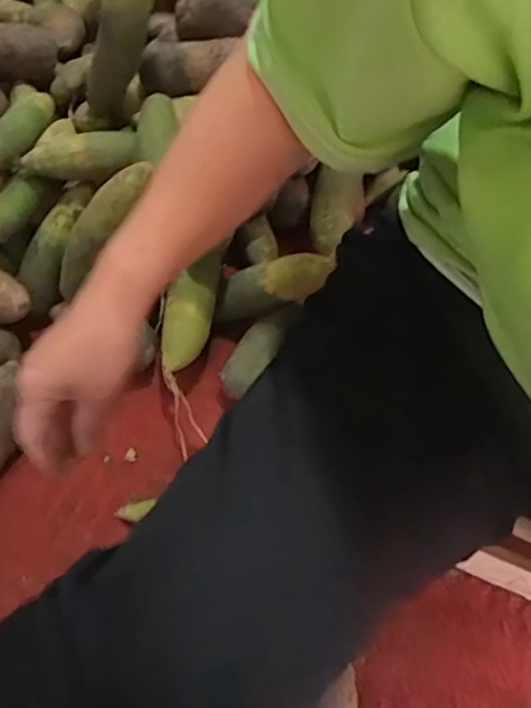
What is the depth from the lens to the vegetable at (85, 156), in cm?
72.9
